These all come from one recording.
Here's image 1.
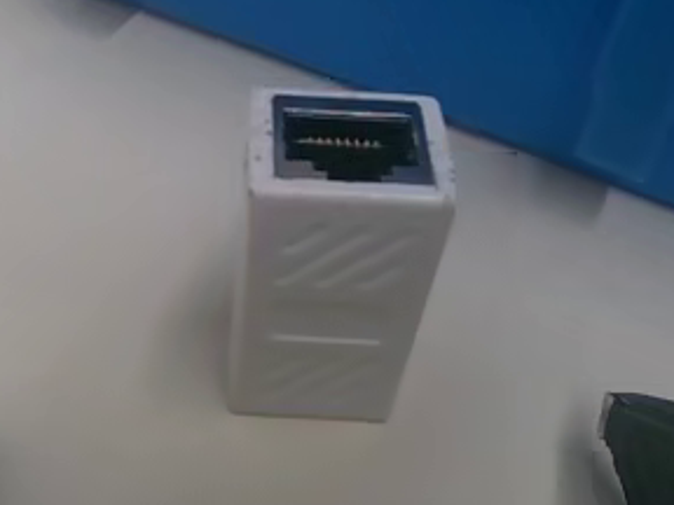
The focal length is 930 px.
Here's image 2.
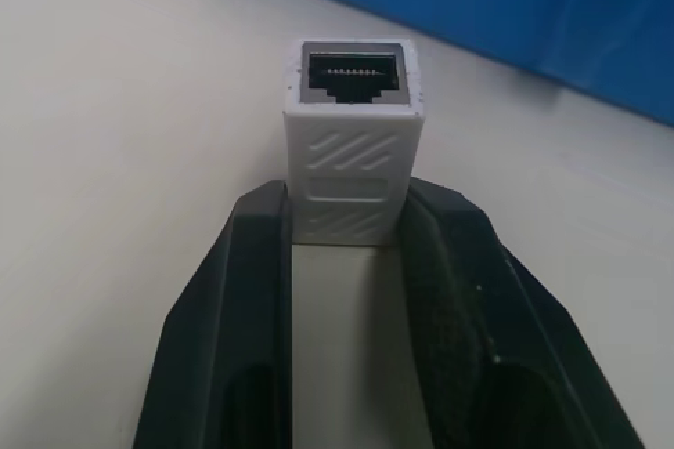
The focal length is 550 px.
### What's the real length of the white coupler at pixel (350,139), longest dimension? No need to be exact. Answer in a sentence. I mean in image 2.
In real life, the white coupler at pixel (350,139) is about 36 millimetres long.

